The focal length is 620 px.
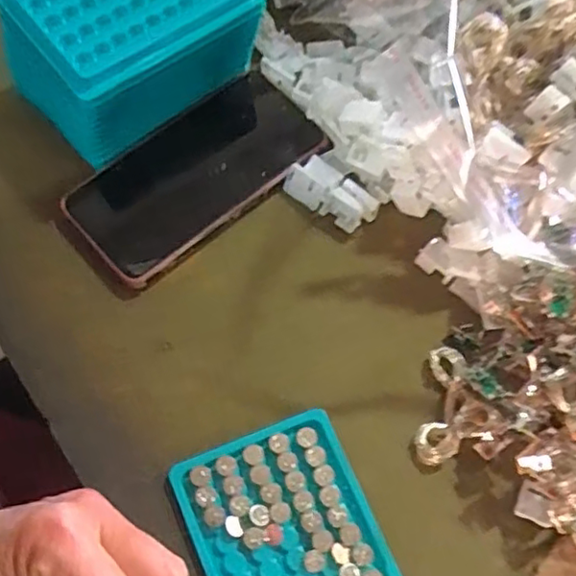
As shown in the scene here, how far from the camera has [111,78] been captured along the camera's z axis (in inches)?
14.11

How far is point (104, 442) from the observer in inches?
13.38

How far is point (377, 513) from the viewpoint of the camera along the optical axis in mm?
344

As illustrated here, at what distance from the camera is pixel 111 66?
35.9 cm

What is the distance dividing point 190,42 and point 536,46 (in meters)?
0.189

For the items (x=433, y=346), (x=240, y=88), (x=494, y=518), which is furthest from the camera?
(x=240, y=88)

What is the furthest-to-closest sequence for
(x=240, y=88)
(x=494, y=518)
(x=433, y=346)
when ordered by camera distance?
(x=240, y=88), (x=433, y=346), (x=494, y=518)

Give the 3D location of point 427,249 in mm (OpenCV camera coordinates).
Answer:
(87, -23, 402)

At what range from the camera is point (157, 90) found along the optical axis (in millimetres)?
386

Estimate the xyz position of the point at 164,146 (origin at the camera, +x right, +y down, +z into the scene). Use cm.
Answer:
(-8.1, -9.1, 42.0)

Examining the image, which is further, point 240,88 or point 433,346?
point 240,88

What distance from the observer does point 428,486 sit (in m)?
0.351

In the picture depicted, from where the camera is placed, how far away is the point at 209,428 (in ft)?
1.148

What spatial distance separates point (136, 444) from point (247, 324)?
97mm

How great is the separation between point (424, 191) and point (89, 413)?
9.62 inches

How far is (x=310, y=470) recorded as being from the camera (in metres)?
0.338

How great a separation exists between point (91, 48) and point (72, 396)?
195mm

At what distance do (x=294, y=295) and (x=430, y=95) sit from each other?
137 mm

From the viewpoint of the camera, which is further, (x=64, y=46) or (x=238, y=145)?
(x=238, y=145)

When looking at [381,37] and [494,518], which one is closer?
[494,518]

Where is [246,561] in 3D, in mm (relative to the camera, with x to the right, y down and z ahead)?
(-22, 146, 317)

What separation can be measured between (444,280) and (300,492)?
16.3 centimetres

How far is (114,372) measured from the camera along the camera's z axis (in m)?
0.357
